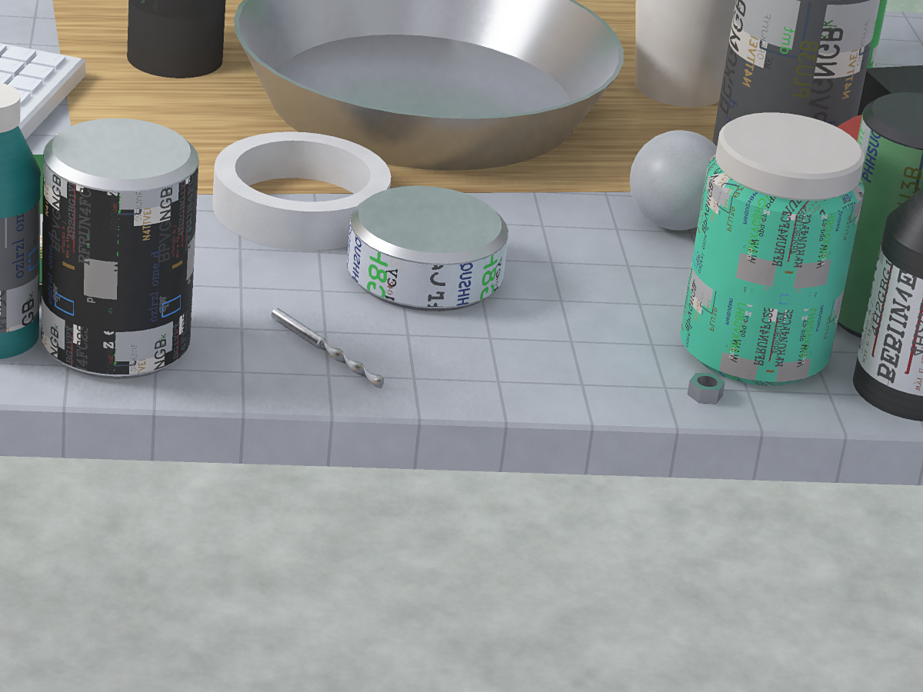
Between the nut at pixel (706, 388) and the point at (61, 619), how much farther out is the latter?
about 4.0ft
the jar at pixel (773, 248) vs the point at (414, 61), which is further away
the point at (414, 61)
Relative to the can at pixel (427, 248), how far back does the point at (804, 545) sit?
about 4.7ft
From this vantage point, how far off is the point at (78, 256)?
about 3.8ft
